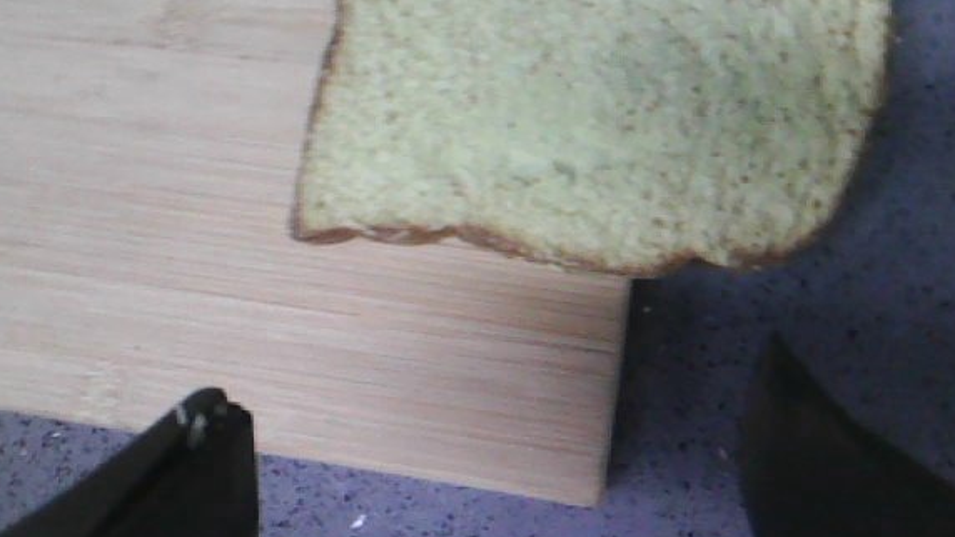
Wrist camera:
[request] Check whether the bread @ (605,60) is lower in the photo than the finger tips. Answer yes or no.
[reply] No.
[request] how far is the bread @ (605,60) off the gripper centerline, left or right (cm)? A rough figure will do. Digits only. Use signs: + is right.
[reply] 3
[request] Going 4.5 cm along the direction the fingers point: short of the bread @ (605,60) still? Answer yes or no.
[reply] Yes.
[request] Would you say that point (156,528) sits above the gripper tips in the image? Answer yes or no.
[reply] No.
